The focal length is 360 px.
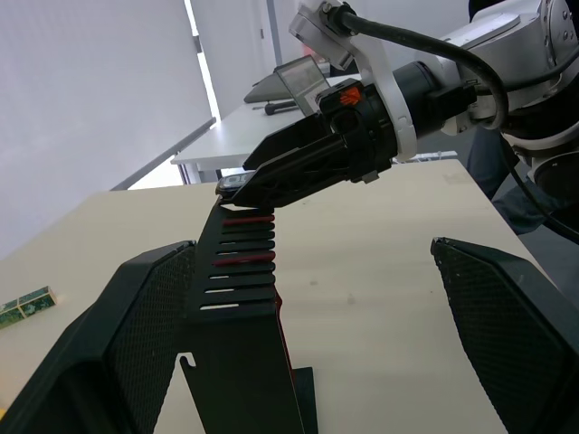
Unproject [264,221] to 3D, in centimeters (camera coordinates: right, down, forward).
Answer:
(-1.1, 0.0, 19.4)

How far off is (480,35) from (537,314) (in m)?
0.206

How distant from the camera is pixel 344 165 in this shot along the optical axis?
0.672ft

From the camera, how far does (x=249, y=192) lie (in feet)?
0.664

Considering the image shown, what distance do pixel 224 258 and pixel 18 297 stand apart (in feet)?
1.536

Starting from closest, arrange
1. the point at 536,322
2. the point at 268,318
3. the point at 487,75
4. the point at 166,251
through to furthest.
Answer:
1. the point at 536,322
2. the point at 166,251
3. the point at 268,318
4. the point at 487,75

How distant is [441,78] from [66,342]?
0.771 ft

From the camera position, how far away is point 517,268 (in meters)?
0.072

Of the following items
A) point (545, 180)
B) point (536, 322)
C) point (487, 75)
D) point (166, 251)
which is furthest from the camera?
point (545, 180)

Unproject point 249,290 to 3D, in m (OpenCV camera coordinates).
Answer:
(-0.015, 0.031, 0.157)

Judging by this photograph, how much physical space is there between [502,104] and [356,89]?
84mm

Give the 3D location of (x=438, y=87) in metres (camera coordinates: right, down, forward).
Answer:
(0.096, -0.083, 0.218)

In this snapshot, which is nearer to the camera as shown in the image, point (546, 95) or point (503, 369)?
point (503, 369)

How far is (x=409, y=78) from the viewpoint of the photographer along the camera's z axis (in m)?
0.218

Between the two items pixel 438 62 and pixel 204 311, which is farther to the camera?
pixel 438 62

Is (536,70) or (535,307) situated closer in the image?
(535,307)

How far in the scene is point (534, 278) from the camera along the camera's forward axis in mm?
69

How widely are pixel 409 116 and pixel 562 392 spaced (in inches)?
6.77

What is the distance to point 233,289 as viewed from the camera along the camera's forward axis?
0.158 metres

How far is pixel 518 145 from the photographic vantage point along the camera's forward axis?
0.274 meters

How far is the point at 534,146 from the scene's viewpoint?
0.264 metres

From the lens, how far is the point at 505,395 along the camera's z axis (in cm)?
7.3

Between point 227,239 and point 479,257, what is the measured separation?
0.436 feet
